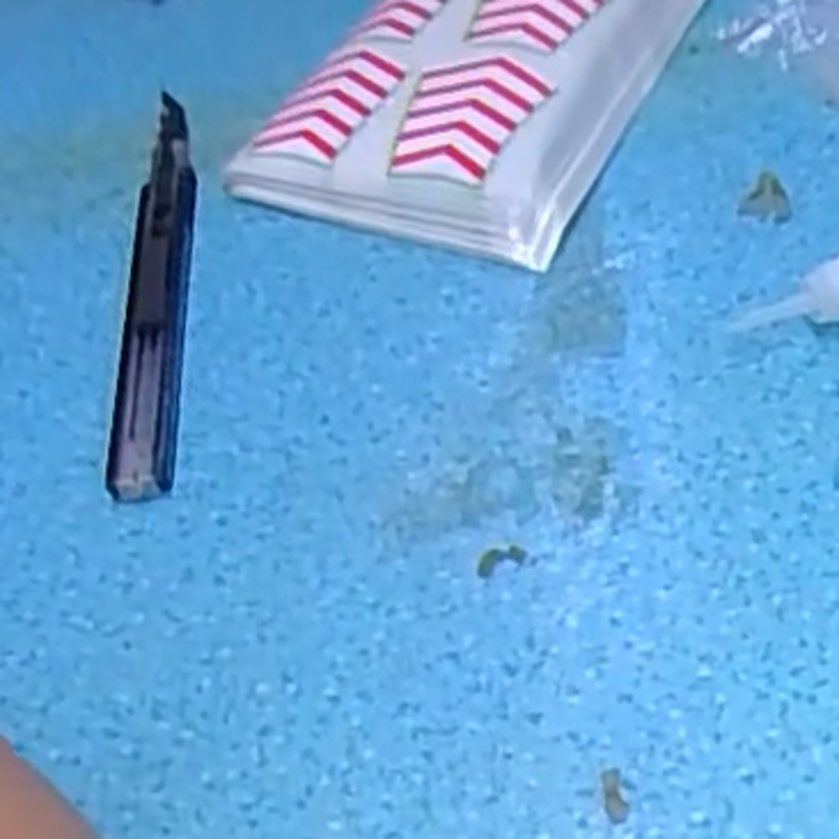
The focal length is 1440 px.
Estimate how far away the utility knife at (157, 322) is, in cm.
40.5
